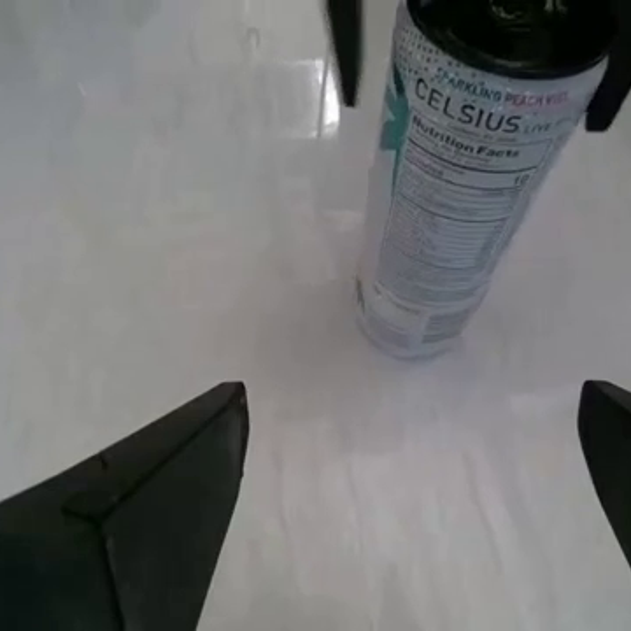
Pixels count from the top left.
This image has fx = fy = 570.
> Is the can on the gripper's right or left side?
My answer: right.
> Along the viewing direction, how far away is the can in centimeters? Round it.
I'd estimate 14 centimeters.
